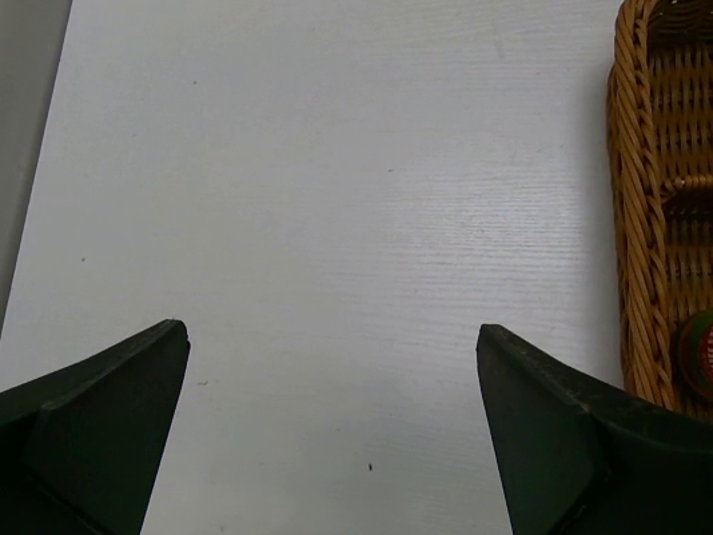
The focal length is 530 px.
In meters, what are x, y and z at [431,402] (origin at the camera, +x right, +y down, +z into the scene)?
(0.047, 0.083, 0.323)

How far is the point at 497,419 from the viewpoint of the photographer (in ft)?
0.421

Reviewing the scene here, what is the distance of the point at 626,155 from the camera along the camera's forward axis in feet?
0.884

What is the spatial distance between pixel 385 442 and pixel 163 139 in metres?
0.284

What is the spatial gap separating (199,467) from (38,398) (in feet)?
0.951

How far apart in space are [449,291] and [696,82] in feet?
0.641

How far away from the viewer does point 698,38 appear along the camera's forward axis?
0.317m

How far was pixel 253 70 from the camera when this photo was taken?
1.325 feet

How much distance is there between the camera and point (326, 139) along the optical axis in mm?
376

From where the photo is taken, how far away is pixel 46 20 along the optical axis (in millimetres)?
499

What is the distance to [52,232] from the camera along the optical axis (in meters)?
0.421

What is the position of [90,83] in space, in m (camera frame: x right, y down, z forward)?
(-0.227, -0.157, 0.442)

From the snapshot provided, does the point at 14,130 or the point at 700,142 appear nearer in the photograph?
the point at 700,142

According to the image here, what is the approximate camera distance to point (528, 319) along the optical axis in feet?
1.050

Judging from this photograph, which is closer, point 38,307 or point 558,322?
point 558,322

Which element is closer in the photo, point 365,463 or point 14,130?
point 365,463

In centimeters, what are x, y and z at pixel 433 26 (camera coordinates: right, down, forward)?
(5.5, -17.2, 37.5)

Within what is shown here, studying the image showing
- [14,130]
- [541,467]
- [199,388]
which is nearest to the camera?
[541,467]

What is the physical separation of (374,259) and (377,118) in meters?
0.102

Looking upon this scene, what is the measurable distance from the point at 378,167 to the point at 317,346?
12.9 centimetres

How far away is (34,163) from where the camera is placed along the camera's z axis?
0.470m

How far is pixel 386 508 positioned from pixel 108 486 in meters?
0.247

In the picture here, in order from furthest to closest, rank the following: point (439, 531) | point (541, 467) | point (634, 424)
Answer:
point (439, 531) > point (541, 467) > point (634, 424)
